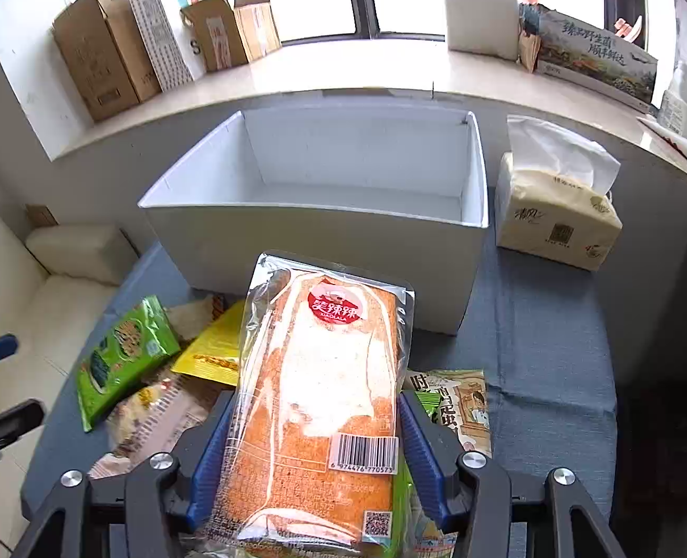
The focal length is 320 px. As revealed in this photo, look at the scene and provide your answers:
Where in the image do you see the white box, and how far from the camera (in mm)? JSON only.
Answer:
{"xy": [321, 224], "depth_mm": 212}

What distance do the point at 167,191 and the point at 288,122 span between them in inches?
6.88

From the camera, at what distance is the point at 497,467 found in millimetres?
66

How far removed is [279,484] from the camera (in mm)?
79

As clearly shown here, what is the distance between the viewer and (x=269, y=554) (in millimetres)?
62

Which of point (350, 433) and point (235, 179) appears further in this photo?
point (235, 179)

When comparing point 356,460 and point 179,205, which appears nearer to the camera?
point 356,460

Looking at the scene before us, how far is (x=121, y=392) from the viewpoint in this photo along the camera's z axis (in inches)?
9.43

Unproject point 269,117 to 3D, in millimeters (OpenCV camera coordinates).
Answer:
(-89, -208, 368)

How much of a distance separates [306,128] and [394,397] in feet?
1.161

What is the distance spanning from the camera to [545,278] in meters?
0.296

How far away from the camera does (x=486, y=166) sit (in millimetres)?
386

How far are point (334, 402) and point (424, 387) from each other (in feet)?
0.376

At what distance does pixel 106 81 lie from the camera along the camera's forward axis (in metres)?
0.551

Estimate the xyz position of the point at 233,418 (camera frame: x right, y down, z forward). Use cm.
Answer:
(-3.5, 4.5, 9.4)

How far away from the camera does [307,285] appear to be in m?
0.133

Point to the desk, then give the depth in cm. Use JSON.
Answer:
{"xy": [546, 351], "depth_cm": 24.3}

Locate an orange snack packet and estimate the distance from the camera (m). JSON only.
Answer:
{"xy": [321, 413], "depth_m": 0.097}

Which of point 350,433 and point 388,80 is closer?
point 350,433

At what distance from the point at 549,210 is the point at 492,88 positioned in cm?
20.8
